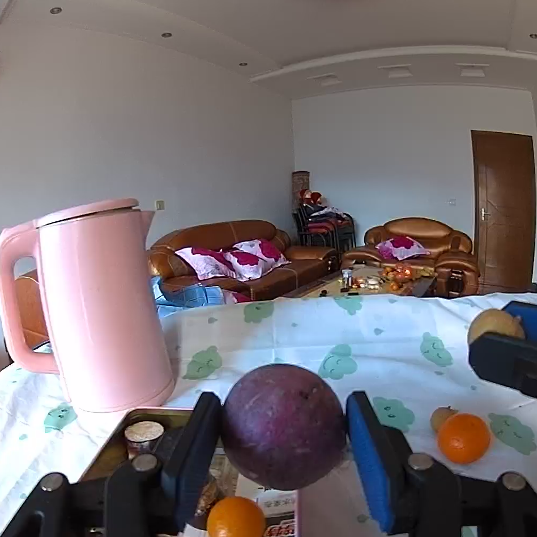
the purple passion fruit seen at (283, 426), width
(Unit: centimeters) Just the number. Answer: 4.3
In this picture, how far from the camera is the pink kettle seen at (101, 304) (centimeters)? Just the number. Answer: 28.2
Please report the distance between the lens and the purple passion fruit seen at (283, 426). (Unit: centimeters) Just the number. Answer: 9.9
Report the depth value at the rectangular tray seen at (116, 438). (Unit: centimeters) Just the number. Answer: 22.4
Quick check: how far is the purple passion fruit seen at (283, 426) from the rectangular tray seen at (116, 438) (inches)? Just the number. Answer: 7.6
